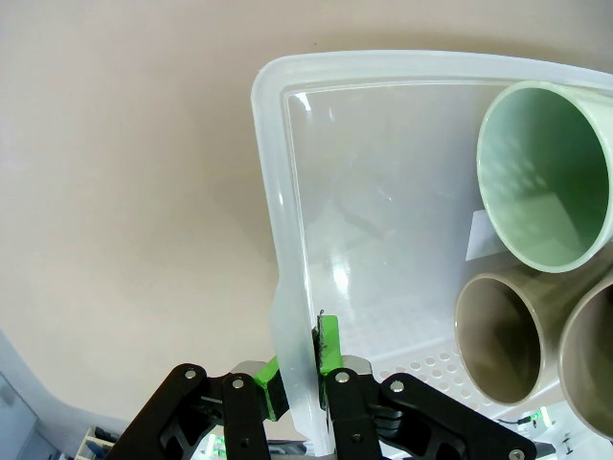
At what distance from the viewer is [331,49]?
18.2cm

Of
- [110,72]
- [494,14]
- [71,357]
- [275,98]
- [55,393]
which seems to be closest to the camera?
[275,98]

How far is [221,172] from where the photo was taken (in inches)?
8.82

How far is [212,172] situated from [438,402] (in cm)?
19.2

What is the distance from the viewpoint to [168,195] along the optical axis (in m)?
0.23

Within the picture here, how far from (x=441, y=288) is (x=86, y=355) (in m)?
0.39

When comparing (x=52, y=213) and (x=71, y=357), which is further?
(x=71, y=357)

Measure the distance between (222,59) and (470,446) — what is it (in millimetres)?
218

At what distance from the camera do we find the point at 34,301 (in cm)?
30.4

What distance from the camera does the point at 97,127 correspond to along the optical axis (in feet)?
0.69

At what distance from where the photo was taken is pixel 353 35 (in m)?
0.18

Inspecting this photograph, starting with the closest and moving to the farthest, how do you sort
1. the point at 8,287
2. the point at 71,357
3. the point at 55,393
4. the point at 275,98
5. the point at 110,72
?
the point at 275,98 < the point at 110,72 < the point at 8,287 < the point at 71,357 < the point at 55,393

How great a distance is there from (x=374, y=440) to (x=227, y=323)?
0.766ft

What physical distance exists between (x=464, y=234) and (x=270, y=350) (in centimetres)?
19.6

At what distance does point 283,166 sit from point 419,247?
0.462 feet

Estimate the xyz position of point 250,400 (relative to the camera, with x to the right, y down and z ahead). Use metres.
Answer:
(-0.016, 0.048, 0.093)

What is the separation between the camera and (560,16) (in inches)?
6.00

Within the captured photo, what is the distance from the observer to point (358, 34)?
17.6 centimetres

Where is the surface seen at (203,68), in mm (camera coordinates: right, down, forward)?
(-63, -101, 190)

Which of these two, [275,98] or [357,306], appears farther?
[357,306]

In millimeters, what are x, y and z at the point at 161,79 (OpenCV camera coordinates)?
(-92, -99, 193)

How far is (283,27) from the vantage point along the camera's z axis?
17.6cm

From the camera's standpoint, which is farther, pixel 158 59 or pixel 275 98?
pixel 158 59
